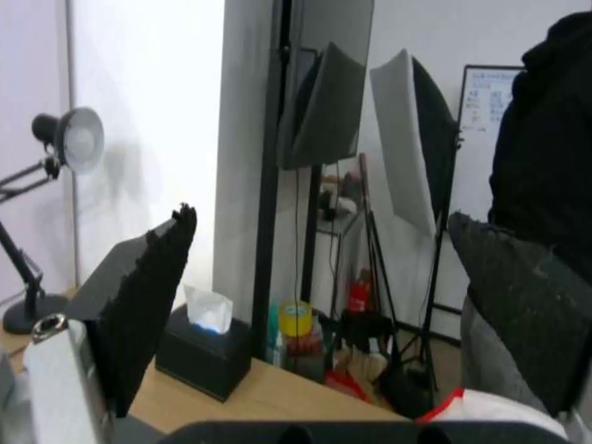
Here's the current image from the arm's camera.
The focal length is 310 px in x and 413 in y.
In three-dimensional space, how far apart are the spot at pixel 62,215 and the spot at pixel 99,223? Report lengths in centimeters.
14.3 centimeters
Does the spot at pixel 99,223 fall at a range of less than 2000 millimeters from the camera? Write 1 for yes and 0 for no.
1
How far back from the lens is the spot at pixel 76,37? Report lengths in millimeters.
891 millimeters
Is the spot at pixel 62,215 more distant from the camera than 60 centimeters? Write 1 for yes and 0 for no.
1
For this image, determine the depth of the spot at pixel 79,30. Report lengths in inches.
34.8 inches
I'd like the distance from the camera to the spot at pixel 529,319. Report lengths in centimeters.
8.5 centimeters
